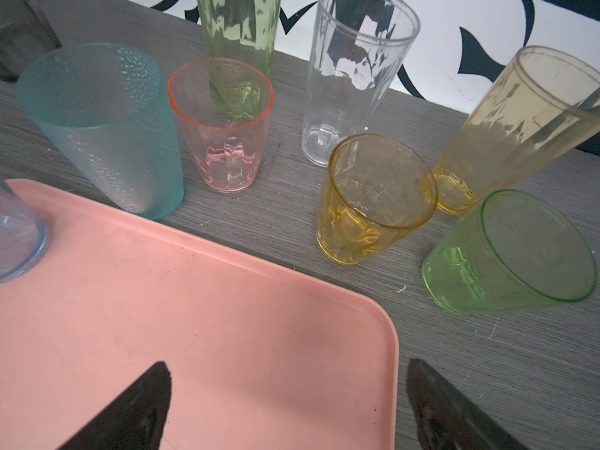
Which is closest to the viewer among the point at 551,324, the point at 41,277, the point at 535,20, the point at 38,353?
the point at 38,353

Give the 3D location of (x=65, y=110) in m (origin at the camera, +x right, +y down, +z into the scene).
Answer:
(-0.165, -0.075, 0.171)

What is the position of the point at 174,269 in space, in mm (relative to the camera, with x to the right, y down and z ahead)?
(-111, 36, 217)

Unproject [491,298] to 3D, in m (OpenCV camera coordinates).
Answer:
(0.143, 0.052, 0.194)

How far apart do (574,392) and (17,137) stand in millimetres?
586

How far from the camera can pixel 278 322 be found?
212mm

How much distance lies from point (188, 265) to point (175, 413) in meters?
0.103

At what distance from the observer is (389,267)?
258 mm

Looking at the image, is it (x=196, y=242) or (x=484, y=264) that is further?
(x=196, y=242)

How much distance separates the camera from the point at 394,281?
0.829ft

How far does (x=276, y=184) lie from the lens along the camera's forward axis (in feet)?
0.927

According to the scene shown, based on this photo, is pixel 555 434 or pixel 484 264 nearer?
pixel 484 264

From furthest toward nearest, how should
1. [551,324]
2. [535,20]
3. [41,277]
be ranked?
[535,20] > [551,324] > [41,277]

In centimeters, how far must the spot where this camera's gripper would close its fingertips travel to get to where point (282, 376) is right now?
11.7

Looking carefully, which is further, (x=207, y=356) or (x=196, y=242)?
(x=196, y=242)

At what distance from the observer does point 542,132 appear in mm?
204

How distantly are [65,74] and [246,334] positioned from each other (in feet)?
0.709

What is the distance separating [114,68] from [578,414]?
457mm

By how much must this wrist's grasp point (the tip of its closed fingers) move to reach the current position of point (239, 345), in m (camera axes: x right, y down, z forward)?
(-0.044, 0.039, 0.105)

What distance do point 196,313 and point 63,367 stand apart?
0.305 ft

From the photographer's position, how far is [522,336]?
0.250 metres

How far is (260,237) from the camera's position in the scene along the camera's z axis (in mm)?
249

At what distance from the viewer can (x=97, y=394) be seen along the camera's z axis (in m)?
0.169

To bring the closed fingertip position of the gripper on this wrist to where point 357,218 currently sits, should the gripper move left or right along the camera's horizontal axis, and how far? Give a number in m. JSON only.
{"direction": "right", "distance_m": 0.043}

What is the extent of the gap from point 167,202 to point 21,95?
109 millimetres

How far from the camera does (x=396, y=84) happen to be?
442mm

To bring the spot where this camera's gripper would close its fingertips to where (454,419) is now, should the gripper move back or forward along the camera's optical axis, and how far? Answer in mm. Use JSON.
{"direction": "back", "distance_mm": 20}
